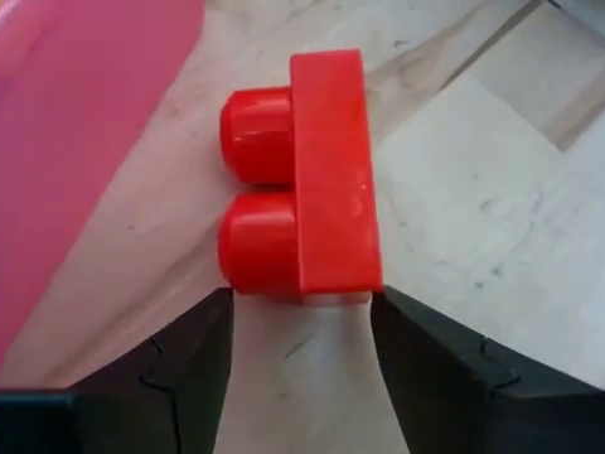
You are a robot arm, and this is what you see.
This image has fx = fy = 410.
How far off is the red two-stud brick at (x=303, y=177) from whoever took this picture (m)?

0.09 m, roughly.

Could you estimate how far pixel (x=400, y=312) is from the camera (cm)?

It's 9 cm away.

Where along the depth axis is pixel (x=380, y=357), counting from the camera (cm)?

It's roughly 10 cm from the lens.

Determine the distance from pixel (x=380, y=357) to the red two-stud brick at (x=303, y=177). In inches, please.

~2 in

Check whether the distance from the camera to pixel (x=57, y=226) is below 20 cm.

yes

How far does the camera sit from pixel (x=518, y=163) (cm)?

About 14 cm from the camera.

